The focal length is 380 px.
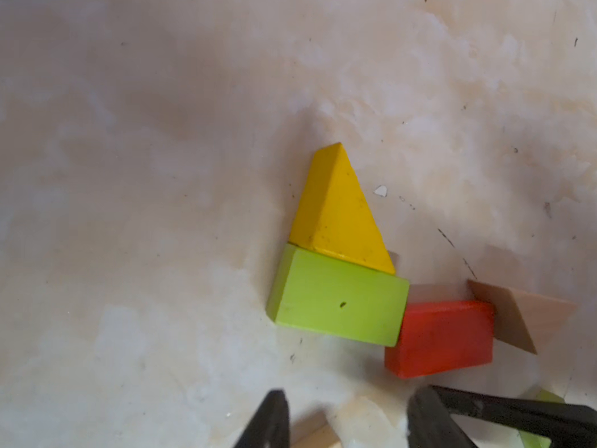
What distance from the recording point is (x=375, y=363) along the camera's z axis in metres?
0.19

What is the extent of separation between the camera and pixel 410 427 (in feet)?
0.30

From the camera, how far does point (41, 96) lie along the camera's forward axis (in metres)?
0.14

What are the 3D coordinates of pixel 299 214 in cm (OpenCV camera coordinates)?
(0.2, -0.4, 16.6)

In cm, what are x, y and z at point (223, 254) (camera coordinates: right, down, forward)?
(-2.9, 1.1, 16.3)

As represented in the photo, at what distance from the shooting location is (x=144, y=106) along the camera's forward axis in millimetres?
151

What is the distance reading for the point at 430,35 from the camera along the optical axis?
193 mm

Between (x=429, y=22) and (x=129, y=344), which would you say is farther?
(x=429, y=22)

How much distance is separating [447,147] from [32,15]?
0.607ft

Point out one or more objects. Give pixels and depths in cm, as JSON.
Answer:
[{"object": "yellow triangle", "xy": [335, 212], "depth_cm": 14.8}, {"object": "table", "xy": [31, 93], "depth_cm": 14.0}]

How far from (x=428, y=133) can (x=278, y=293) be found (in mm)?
111

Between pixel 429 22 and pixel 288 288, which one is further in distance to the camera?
pixel 429 22

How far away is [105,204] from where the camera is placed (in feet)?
0.49

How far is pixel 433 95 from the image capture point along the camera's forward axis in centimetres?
19.5

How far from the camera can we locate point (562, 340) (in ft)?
0.78

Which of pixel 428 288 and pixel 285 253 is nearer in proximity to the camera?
pixel 285 253

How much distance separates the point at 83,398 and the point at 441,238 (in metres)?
0.17

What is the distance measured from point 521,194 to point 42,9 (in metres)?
0.24
